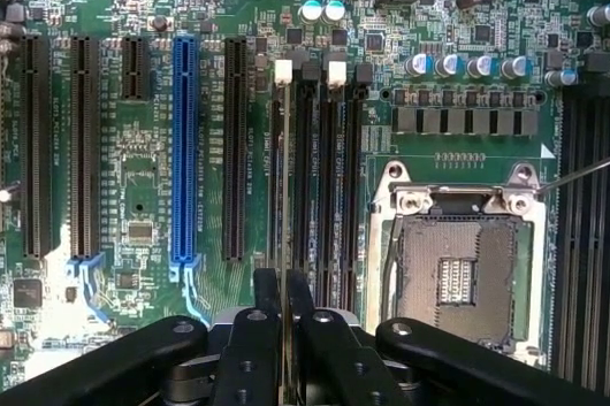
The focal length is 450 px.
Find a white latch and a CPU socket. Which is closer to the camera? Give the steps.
White latch: at (282, 71), depth ≈ 17.0 cm
CPU socket: at (454, 267), depth ≈ 19.2 cm
Depths: 17.0 < 19.2
Answer: white latch
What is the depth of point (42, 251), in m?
0.18
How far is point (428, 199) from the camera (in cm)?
19.0
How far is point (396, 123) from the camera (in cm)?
18.7
